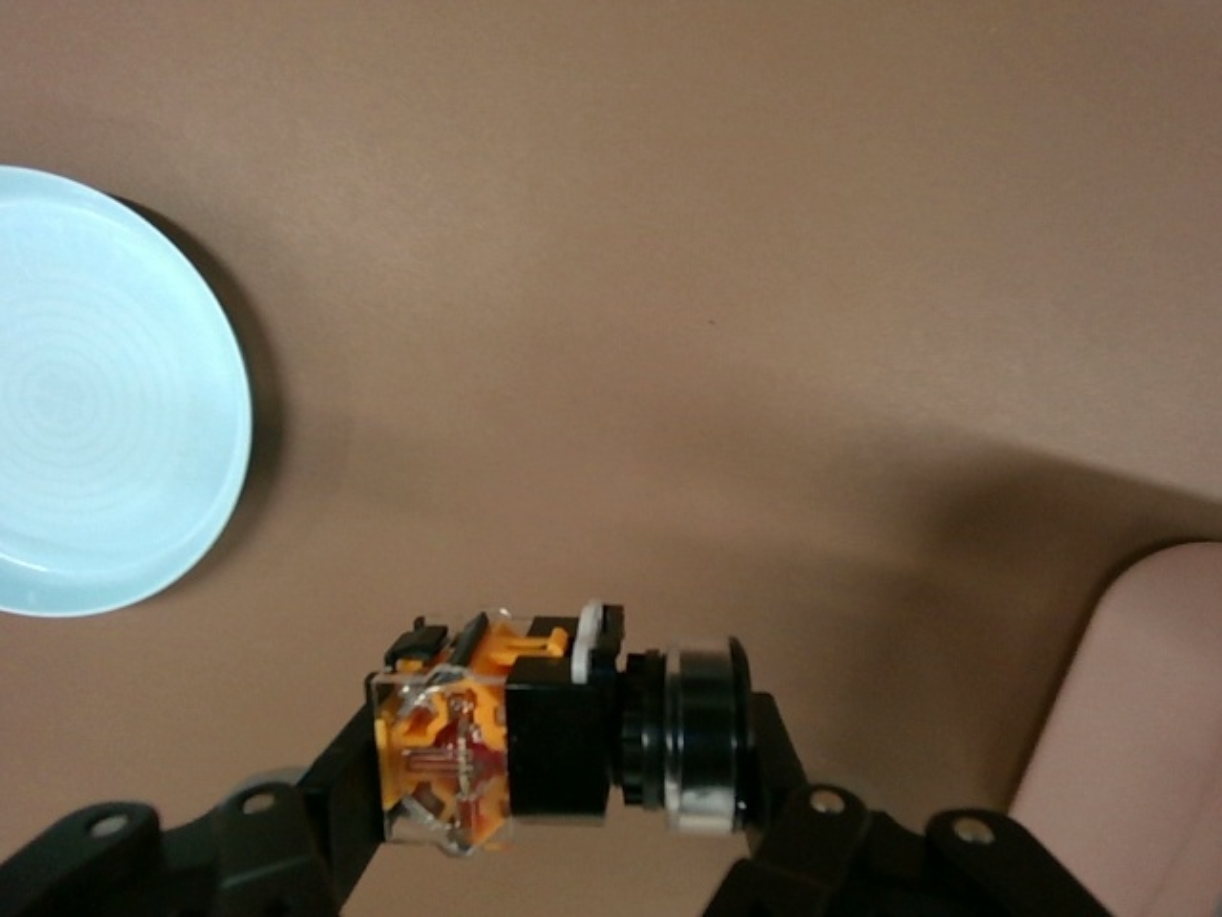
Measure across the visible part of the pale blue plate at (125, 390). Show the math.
Physical size ~ 16.5 cm
Edges: (126, 209), (126, 604)
Size in the image = 604 - 209 = 395 px
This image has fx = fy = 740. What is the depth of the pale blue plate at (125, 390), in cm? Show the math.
Depth = focal length * physical size / size in the image = 740 * 16.5 / 395 = 30.9 cm
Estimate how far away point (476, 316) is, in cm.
31.3
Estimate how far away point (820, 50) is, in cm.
29.4
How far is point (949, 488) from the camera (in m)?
0.33
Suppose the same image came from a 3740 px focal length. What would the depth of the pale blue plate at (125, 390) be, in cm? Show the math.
Depth = focal length * physical size / size in the image = 3740 * 16.5 / 395 = 156.2 cm
